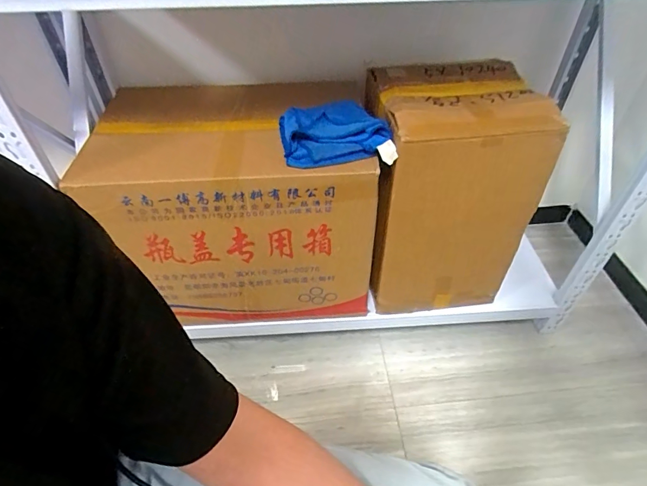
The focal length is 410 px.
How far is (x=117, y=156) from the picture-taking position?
2.639 ft

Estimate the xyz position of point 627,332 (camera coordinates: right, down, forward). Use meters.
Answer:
(0.894, 0.262, 1.208)

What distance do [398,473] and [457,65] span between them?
0.825 m

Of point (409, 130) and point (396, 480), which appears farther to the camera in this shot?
point (409, 130)

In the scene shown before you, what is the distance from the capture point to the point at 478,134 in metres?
0.724

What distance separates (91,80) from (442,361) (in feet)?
3.858

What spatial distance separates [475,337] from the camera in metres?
1.205

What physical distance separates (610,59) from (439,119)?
61.1cm

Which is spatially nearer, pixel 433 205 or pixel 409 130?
pixel 409 130

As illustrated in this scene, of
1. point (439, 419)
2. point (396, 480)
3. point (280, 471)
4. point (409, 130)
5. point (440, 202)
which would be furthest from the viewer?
point (439, 419)

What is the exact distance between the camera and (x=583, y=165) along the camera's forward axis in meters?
1.310

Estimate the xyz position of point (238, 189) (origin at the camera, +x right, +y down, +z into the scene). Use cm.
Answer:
(-15.8, -9.9, 76.3)

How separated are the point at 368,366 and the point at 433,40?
81.4 cm

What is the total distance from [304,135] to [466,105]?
0.314m

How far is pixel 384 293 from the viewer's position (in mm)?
1034

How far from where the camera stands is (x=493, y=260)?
0.952 metres

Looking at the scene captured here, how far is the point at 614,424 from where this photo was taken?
1.027m

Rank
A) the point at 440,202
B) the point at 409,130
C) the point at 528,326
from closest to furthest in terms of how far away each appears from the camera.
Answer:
the point at 409,130, the point at 440,202, the point at 528,326

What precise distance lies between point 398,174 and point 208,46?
592 mm

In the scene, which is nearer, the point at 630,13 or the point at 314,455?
the point at 314,455

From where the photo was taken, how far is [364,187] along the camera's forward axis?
777 mm

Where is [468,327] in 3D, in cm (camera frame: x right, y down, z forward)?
(43.3, 25.2, 122.2)

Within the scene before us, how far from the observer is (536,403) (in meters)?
1.064
